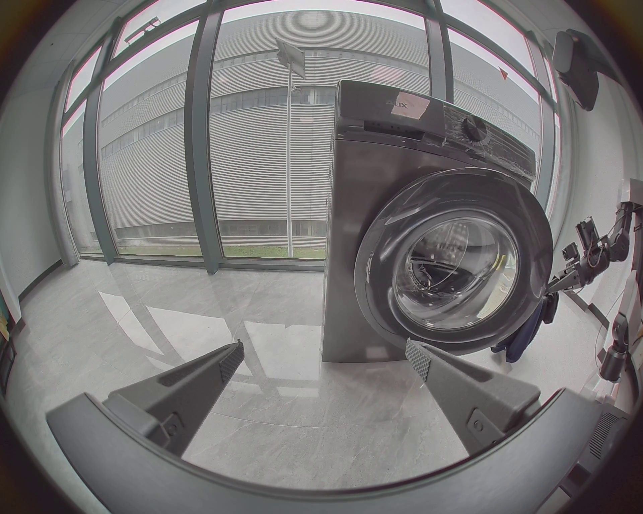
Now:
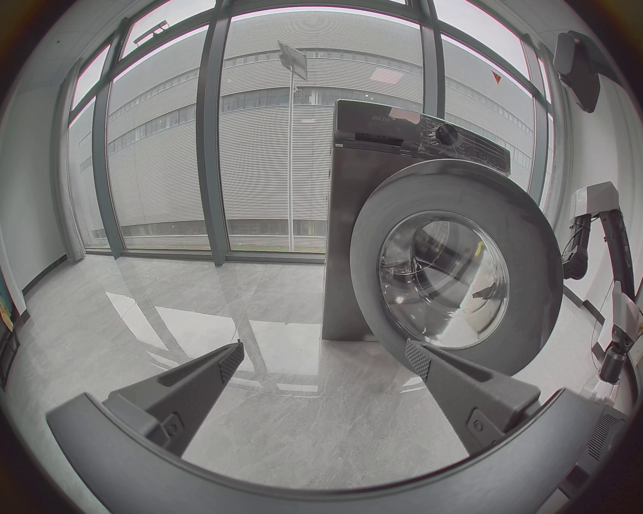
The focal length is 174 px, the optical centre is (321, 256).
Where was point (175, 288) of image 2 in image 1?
[166, 299]
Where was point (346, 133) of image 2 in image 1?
[353, 121]
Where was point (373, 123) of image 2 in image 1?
[387, 110]
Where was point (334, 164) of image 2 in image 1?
[336, 160]
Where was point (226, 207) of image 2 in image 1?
[222, 210]
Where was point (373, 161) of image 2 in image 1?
[386, 159]
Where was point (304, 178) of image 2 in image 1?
[303, 178]
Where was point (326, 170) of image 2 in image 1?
[326, 170]
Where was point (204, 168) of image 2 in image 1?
[193, 170]
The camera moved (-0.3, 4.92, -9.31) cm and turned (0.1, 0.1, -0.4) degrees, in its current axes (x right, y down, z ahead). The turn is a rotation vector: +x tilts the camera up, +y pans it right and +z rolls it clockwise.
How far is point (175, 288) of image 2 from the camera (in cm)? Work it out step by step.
In image 1: (166, 299)
Lens distortion: too large to triangulate
Depth: about 94.2 cm
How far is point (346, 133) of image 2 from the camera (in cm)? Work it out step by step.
In image 1: (353, 121)
Lens distortion: too large to triangulate
Depth: about 35.7 cm
